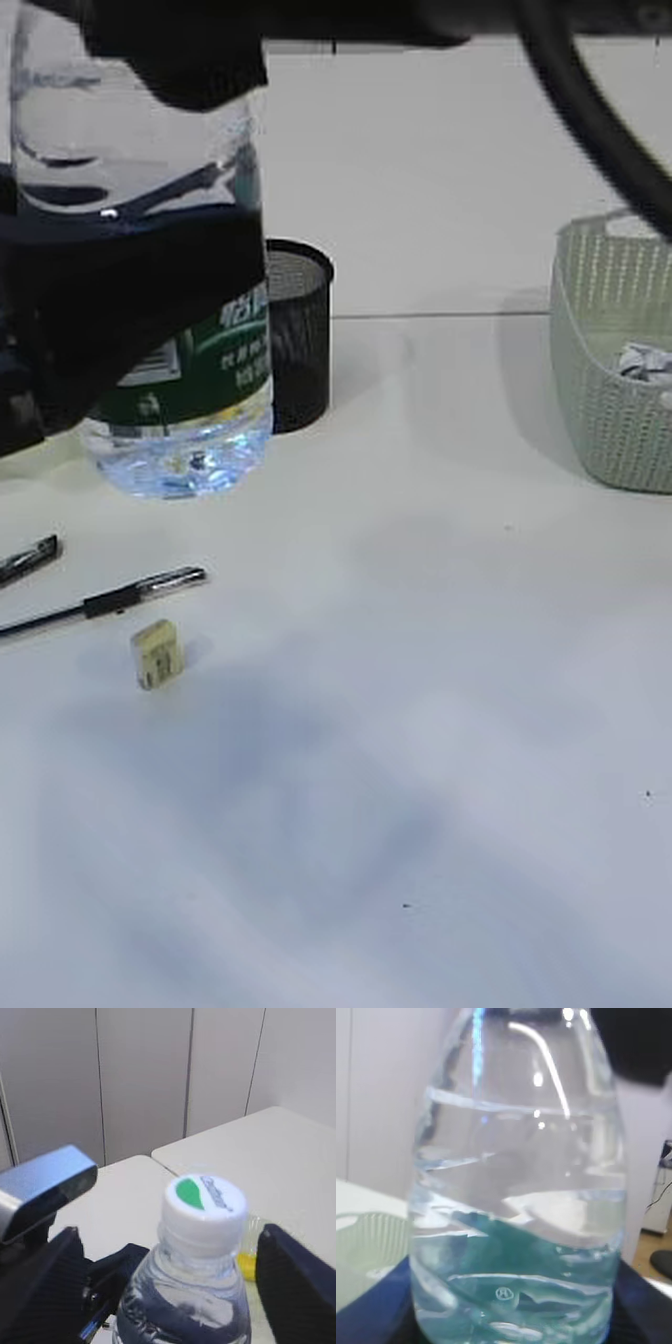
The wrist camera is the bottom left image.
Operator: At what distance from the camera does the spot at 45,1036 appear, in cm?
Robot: About 114.9 cm.
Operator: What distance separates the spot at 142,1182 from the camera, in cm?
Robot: The depth is 85.2 cm.
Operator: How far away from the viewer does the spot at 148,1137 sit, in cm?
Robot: Depth: 164.4 cm.
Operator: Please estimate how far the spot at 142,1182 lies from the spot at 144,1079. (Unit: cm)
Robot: Around 74.0 cm.
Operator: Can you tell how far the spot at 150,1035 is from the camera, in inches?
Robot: 53.3 in or so.
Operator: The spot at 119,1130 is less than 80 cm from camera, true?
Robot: No.
